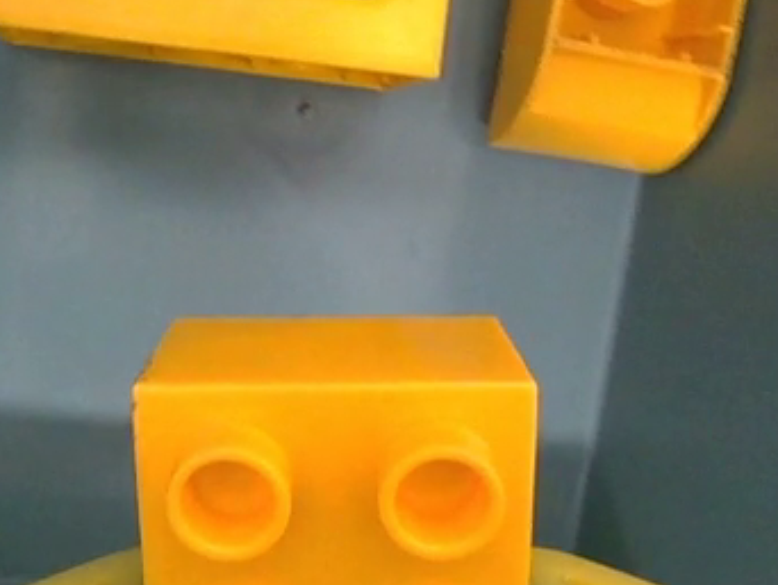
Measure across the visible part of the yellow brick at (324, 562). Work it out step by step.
Physical size ~ 3.0 cm
Edges: (144, 562), (528, 562)
Size in the image = 528 - 144 = 384 px
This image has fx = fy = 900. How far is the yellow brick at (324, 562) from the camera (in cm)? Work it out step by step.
Distance from the camera = focal length * physical size / size in the image = 900 * 3.0 / 384 = 7.0 cm
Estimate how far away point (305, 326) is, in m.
0.082
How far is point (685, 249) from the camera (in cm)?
15.0
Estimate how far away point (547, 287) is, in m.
0.168
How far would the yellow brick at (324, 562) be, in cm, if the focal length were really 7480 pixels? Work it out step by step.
Distance from the camera = focal length * physical size / size in the image = 7480 * 3.0 / 384 = 58.4 cm
